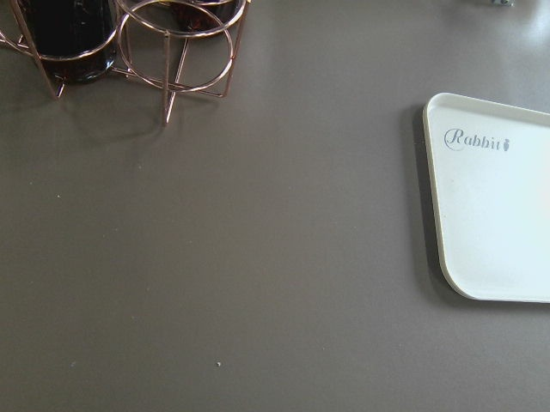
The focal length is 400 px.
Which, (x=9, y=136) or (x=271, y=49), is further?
(x=271, y=49)

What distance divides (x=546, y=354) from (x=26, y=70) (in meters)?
0.535

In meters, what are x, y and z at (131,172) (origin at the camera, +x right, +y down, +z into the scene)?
(-0.119, -0.030, 0.329)

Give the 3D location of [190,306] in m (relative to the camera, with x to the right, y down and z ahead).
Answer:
(-0.066, 0.076, 0.309)

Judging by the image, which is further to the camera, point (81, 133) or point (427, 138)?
point (427, 138)

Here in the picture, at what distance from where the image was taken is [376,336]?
1.120 feet

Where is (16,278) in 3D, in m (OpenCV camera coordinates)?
(-0.184, 0.050, 0.283)

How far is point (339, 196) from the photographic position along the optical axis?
0.375 meters

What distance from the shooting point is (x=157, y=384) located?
0.940ft

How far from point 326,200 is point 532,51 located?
0.381 meters

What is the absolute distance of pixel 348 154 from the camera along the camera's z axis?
0.392m

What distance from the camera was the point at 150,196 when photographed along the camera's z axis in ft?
1.074

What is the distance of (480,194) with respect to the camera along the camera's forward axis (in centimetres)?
41.9

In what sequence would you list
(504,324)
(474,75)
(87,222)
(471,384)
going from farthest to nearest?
(474,75)
(504,324)
(471,384)
(87,222)

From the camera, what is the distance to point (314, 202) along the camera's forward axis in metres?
0.366

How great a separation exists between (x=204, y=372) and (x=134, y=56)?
0.280 metres

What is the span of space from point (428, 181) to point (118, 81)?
0.311 meters

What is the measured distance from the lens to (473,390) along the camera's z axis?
1.144 feet

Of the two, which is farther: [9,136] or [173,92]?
[173,92]

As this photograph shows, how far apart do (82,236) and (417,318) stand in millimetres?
288

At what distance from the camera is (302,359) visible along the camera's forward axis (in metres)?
0.319

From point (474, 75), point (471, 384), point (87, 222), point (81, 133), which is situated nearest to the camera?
point (87, 222)

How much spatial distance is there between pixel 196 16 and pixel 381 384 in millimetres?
357
